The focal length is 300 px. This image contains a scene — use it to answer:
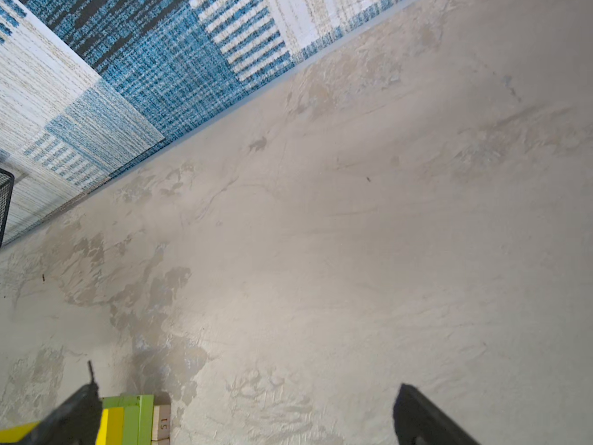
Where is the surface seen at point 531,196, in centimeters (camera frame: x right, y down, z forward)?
(14.7, -1.5, 22.1)

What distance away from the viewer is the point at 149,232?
1.170 feet

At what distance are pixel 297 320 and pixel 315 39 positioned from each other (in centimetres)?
30.7

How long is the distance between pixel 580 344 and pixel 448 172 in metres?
0.120

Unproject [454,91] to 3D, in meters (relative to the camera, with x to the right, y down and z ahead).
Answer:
(0.123, -0.097, 0.270)

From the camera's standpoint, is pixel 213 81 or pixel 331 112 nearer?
pixel 331 112

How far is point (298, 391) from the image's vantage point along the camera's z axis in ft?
0.733

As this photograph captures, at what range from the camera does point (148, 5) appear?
303mm

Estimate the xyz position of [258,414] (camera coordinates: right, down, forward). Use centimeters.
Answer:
(-3.0, 14.0, 22.7)

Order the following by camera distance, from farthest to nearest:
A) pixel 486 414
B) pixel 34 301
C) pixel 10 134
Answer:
pixel 34 301 > pixel 10 134 > pixel 486 414

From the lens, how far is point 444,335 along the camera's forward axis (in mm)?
207

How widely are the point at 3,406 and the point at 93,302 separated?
20.1cm

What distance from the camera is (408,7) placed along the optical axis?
32.3 cm

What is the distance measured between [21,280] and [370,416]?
1.906 feet

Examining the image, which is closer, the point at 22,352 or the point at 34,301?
the point at 22,352

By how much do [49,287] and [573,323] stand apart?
573 mm

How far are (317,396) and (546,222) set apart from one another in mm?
179

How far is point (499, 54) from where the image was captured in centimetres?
26.7

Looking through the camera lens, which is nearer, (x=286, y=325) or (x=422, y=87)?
(x=286, y=325)

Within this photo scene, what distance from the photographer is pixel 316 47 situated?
1.253ft

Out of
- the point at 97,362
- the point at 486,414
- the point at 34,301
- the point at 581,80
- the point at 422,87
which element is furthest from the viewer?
the point at 34,301

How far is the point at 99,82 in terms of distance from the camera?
1.155ft

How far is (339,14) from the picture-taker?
0.358 metres
